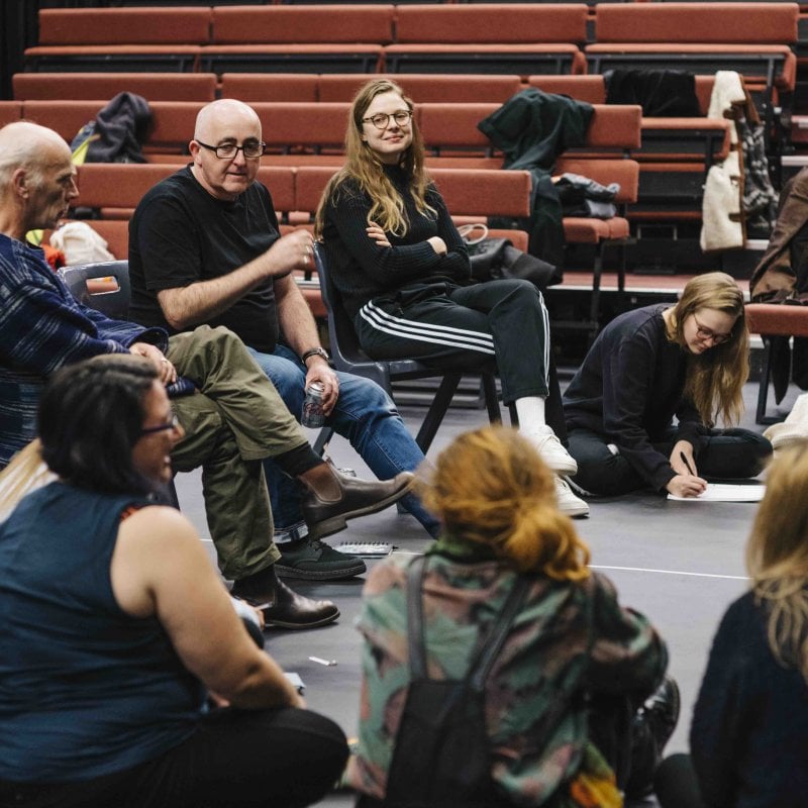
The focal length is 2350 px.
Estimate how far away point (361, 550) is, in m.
5.88
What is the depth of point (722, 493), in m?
6.84
